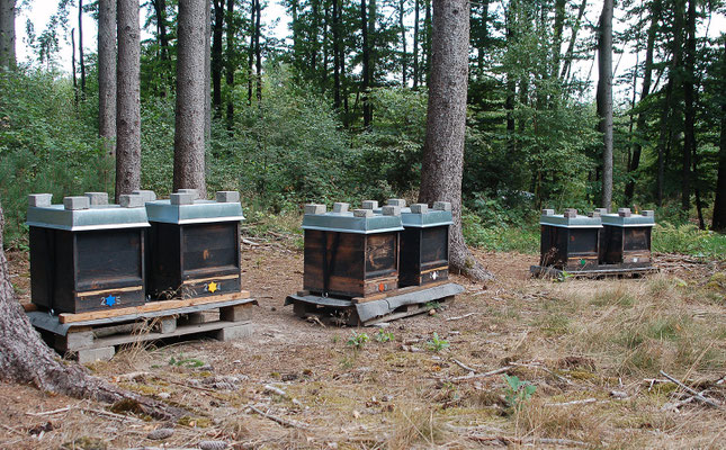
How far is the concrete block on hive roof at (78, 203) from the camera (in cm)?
473.8
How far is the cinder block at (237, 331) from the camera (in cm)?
591.4
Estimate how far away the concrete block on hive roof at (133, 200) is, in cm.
505.1
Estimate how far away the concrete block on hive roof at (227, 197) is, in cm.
591.8
